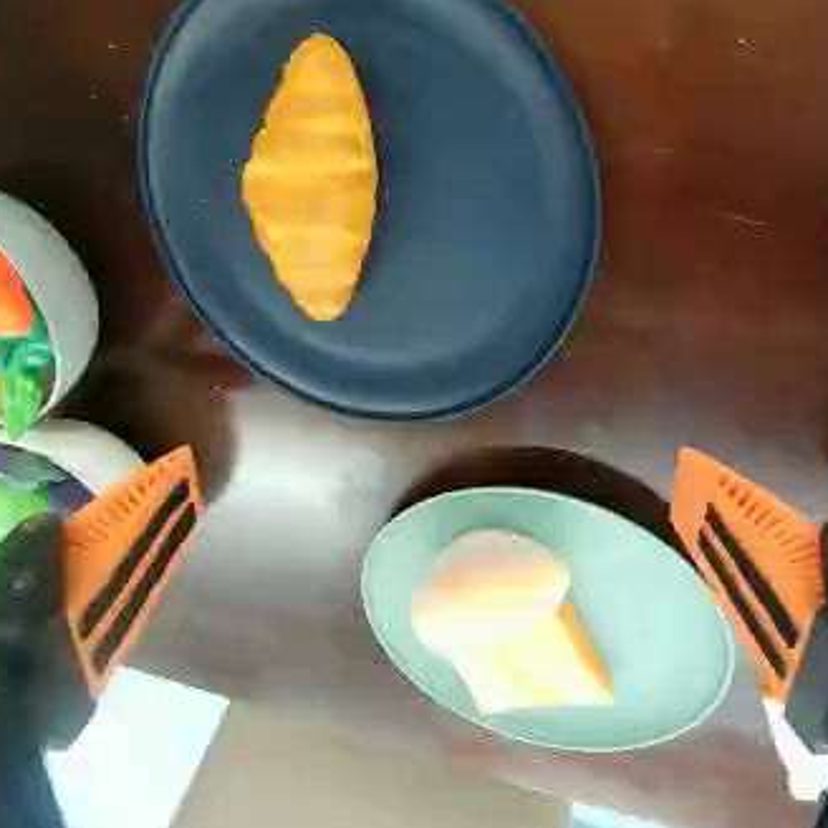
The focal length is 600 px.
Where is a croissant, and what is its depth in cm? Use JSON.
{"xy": [314, 175], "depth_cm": 28.2}
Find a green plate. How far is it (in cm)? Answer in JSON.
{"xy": [677, 632], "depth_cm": 38.9}
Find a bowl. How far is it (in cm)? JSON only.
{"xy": [64, 273], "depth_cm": 36.5}
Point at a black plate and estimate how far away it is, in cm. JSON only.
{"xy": [488, 220], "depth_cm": 30.7}
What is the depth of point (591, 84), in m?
0.269
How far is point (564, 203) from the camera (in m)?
0.287
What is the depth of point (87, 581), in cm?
12.6
